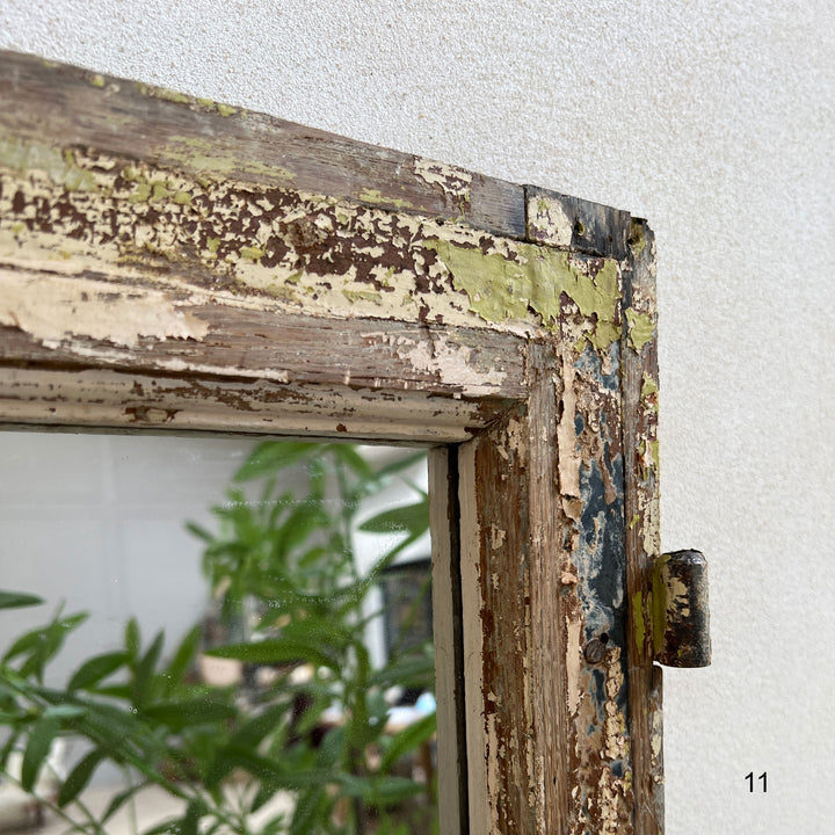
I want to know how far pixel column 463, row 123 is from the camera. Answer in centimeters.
52.5 centimetres
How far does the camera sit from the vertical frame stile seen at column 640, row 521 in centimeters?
46.1 centimetres
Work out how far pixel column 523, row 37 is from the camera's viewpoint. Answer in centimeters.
54.4 centimetres
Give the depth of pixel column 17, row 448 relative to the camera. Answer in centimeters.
39.0 centimetres
